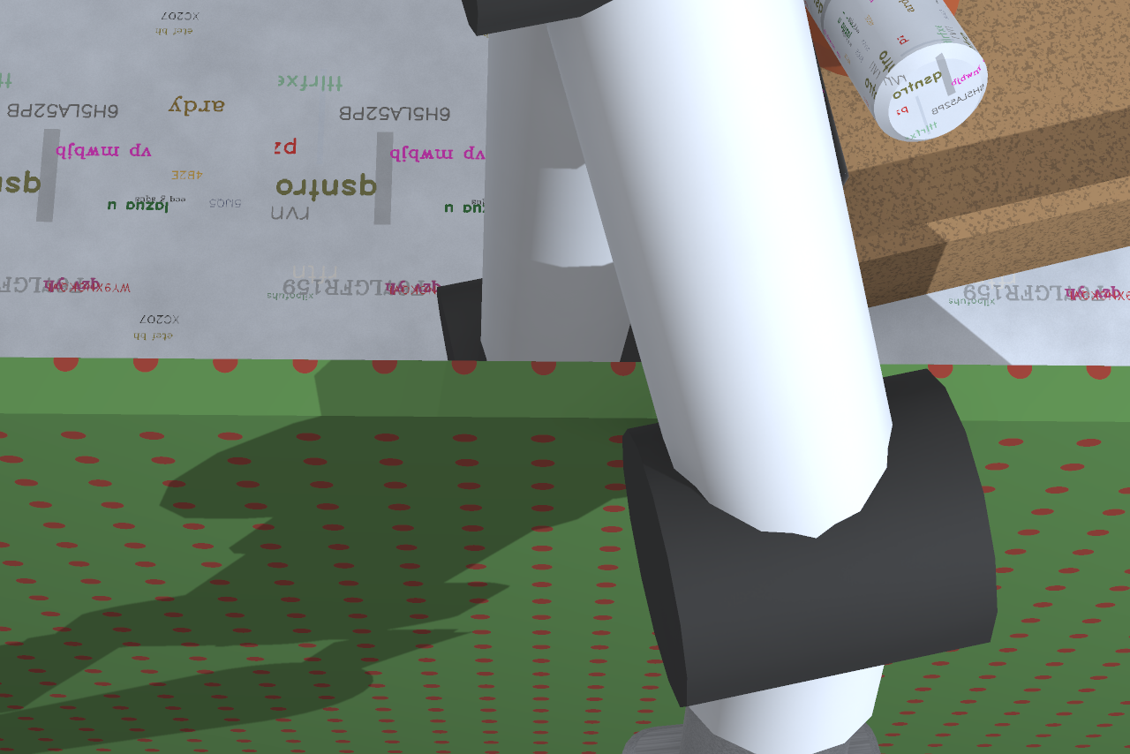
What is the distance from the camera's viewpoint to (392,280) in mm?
1377

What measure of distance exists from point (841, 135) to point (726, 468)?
29.15 inches

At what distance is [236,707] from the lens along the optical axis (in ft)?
3.99

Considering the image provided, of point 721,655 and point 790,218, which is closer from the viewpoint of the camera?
point 790,218

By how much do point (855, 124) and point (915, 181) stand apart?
50 millimetres

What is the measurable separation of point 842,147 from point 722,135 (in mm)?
792

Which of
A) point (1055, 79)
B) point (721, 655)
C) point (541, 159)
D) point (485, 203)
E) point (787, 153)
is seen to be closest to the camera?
point (787, 153)

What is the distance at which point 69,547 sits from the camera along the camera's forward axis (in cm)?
94.5

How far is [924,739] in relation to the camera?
1281 mm

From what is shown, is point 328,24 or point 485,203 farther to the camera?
point 328,24

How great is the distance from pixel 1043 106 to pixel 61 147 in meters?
0.58

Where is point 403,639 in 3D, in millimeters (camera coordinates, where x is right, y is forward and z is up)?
(-73, 1081, -119)

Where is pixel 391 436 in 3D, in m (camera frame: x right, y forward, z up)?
(-0.059, 0.816, -0.020)

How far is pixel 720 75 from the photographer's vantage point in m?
0.62

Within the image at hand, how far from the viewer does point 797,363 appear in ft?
2.21

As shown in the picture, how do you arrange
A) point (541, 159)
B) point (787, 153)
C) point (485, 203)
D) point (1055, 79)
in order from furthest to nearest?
1. point (1055, 79)
2. point (485, 203)
3. point (541, 159)
4. point (787, 153)

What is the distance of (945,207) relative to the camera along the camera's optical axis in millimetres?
1394

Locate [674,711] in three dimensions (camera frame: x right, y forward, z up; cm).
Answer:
(5.6, 121.9, -17.0)

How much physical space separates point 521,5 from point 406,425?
24.2cm

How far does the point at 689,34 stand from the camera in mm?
609

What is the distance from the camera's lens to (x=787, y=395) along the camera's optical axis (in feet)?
2.22

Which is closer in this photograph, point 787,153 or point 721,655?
point 787,153

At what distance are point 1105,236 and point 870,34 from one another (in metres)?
0.19
